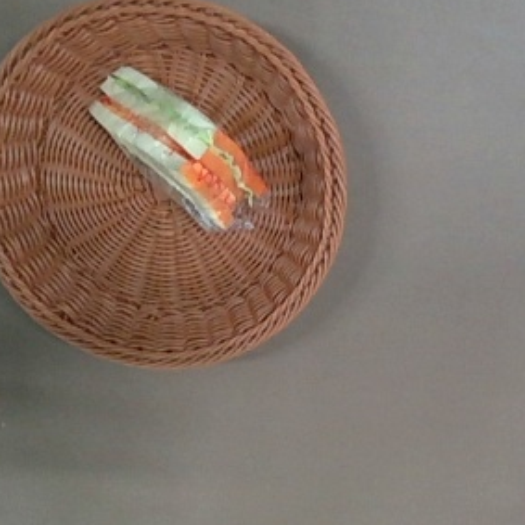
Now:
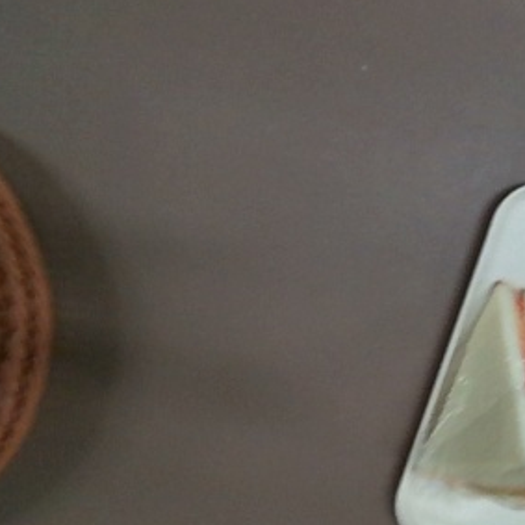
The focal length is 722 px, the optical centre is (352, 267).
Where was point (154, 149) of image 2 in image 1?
[379, 11]
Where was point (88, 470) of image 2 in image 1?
[373, 275]
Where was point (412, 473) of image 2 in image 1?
out of view
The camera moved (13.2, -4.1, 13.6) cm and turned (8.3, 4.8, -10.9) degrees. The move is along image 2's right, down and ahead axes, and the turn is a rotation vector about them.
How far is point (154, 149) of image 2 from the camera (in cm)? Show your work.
Match in image 1: (379, 11)
Lens distortion: small
Corrected for the turn = (379, 11) rotated by (-8.3, -4.8, 10.9) degrees = (355, 127)
Disparity in x = 355 - 154 = 201 px
Pixels from centre = 355 - 352 = 3 px
Depth = (focal length * move right - pixels from centre * move ahead) / disparity = (722 * 13.2 - 3 * 13.6) / 201 = (9530.4 - 40.8) / 201 = 9489.6 / 201 = 47.2 cm
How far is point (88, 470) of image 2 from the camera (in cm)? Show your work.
Match in image 1: (373, 275)
Lens distortion: small
Corrected for the turn = (373, 275) rotated by (-8.3, -4.8, 10.9) degrees = (301, 378)
Disparity in x = 301 - 88 = 213 px
Pixels from centre = 301 - 352 = -51 px
Depth = (focal length * move right - pixels from centre * move ahead) / disparity = (722 * 13.2 - (-51) * 13.6) / 213 = (9530.4 - (-693.6)) / 213 = 10224 / 213 = 48.0 cm
